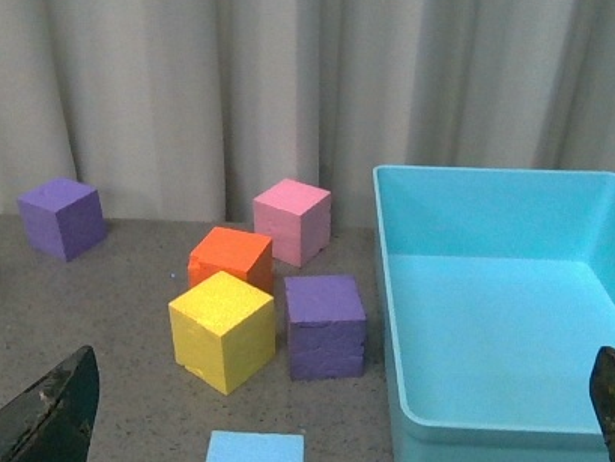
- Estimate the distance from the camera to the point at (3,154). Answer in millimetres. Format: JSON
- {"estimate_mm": 653}
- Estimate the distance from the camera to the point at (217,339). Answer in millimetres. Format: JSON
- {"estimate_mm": 437}
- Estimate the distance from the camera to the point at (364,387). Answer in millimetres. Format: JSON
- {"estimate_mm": 473}
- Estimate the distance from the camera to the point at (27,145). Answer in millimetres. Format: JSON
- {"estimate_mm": 648}
